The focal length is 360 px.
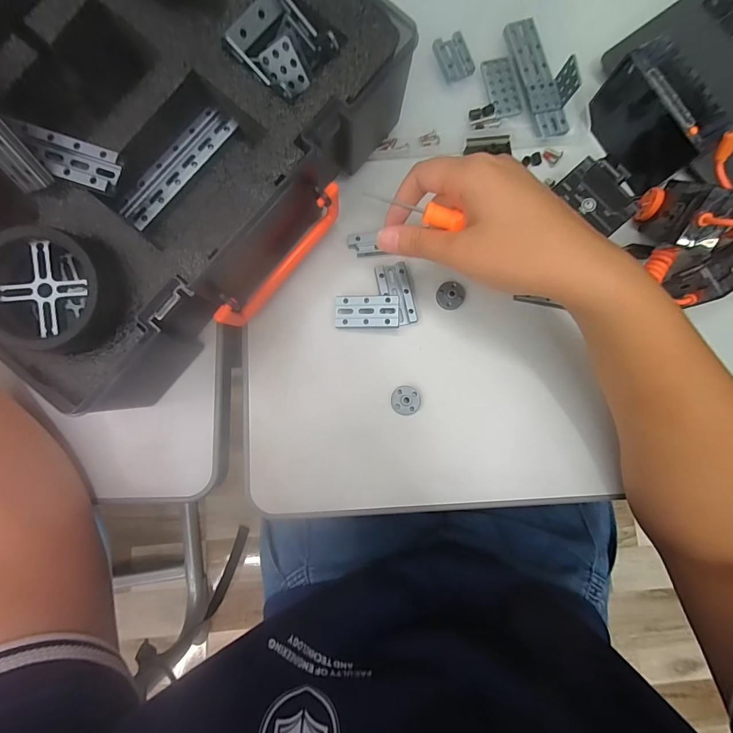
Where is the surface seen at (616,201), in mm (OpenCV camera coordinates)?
(186, -123, 270)

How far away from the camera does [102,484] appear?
0.264m

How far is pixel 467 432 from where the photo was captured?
0.908 ft

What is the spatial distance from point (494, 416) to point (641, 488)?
103mm

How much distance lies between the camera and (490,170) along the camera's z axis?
0.192m

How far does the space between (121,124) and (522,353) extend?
305mm

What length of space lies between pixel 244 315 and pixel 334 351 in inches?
2.81

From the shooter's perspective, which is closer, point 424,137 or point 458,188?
point 458,188

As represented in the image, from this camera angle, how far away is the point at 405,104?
293mm

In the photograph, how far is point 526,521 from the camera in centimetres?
42.0

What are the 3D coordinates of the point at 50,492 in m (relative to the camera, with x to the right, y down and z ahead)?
(-0.205, 0.082, 0.234)

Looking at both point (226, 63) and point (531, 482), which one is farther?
point (531, 482)

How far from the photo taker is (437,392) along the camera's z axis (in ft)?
0.921

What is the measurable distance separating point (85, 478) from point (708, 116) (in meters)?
0.508

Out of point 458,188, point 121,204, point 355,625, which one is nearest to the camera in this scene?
point 458,188

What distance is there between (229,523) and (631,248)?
90.6 cm

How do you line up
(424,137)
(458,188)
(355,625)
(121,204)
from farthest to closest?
1. (424,137)
2. (355,625)
3. (121,204)
4. (458,188)

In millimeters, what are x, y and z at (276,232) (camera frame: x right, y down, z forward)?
(-62, -93, 249)

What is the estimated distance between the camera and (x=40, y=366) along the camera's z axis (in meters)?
0.209

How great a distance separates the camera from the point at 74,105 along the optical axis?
9.58 inches

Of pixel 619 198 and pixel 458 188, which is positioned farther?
pixel 619 198

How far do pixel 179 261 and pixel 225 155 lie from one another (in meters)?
0.090

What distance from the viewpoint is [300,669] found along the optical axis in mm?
221
